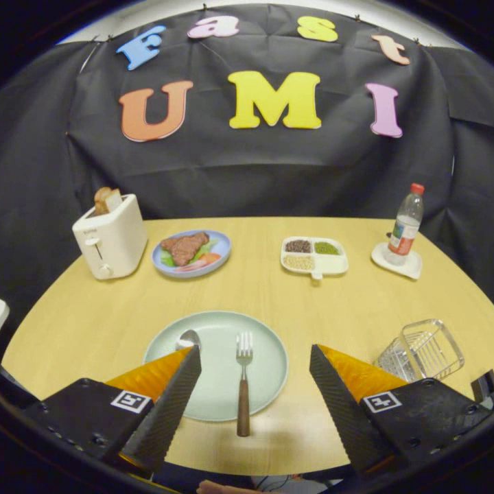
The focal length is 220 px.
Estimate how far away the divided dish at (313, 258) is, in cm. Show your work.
True span ≈ 16.4 cm
Opposite edges: (280, 255), (348, 261)
Span in pixels = √((348 - 280)² + (261 - 255)²) = 68 px
Depth = focal length × true span / span in pixels = 220 × 16.4 / 68 = 53.1 cm
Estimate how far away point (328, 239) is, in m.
0.584
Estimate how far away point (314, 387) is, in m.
0.239
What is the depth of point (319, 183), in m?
0.846
